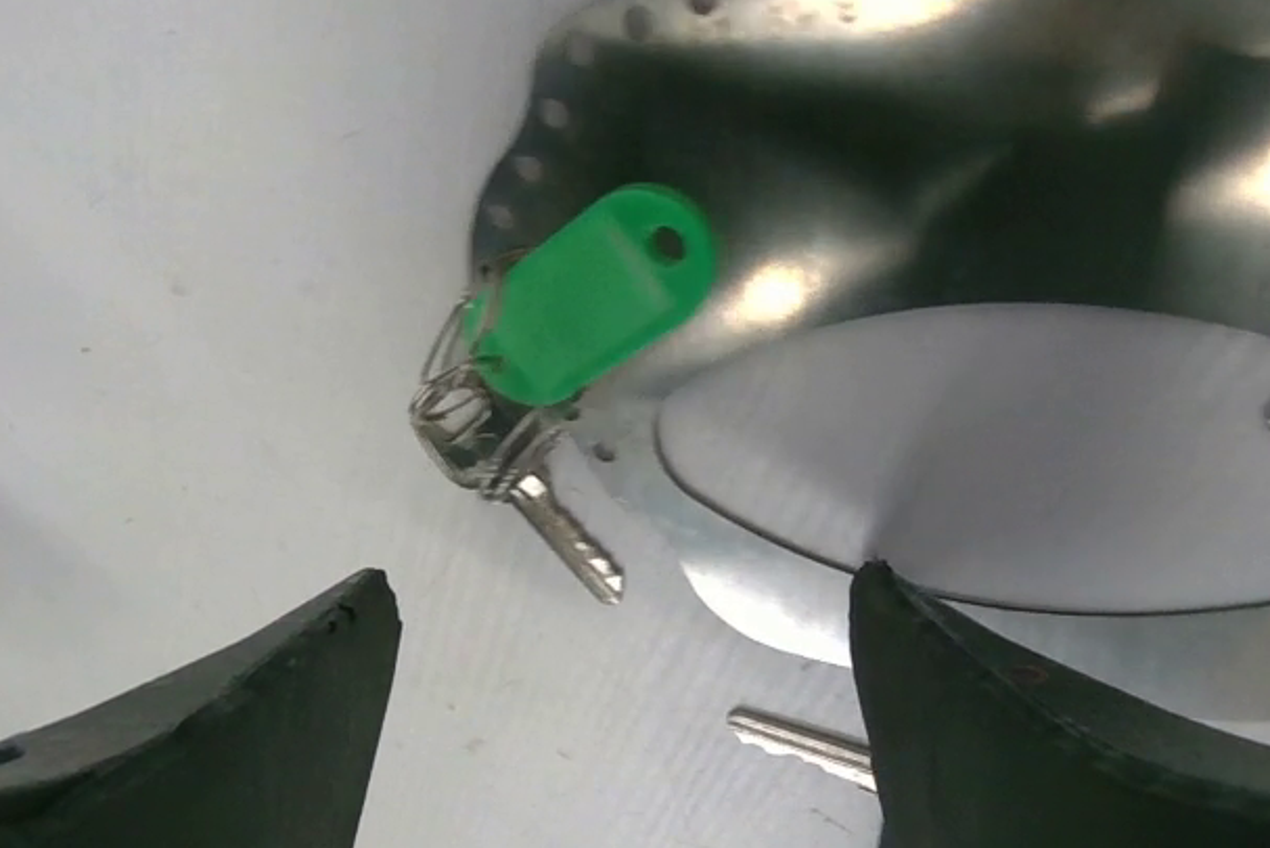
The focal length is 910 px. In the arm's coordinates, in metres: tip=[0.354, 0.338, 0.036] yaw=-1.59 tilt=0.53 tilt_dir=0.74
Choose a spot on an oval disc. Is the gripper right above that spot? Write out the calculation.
Oval disc: pixel (1080, 457)
Where the gripper would land: (660, 526)
Offset right in the picture ≈ 0.066 m
Offset up in the picture ≈ 0.026 m
Picture right, in the arm's axes = (cos(yaw), sin(yaw)) = (cos(-1.59), sin(-1.59)) = (-0.019, -1.000)
Picture up, in the arm's axes = (-sin(yaw), cos(yaw)) = (1.000, -0.019)
Move = offset right · picture right + offset up · picture up = 0.066 · (-0.019, -1.000) + 0.026 · (1.000, -0.019) = (0.025, -0.066) m
Goal = tip + move = (0.354, 0.338) + (0.025, -0.066) = (0.379, 0.272) m
Length of the move = √(0.025² + (-0.066)²) = 0.071 m
Lined up (within 0.02 m)? 0.071 ≥ 0.02, so no
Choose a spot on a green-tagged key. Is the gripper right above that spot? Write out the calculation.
Green-tagged key: pixel (588, 302)
Where the gripper would land: (660, 526)
Offset right in the picture ≈ -0.009 m
Offset up in the picture ≈ 0.044 m
Picture right, in the arm's axes = (cos(yaw), sin(yaw)) = (cos(-1.59), sin(-1.59)) = (-0.019, -1.000)
Picture up, in the arm's axes = (-sin(yaw), cos(yaw)) = (1.000, -0.019)
Move = offset right · picture right + offset up · picture up = -0.009 · (-0.019, -1.000) + 0.044 · (1.000, -0.019) = (0.044, 0.008) m
Goal = tip + move = (0.354, 0.338) + (0.044, 0.008) = (0.398, 0.346) m
Length of the move = √(0.044² + 0.008²) = 0.045 m
Lined up (within 0.02 m)? 0.045 ≥ 0.02, so no
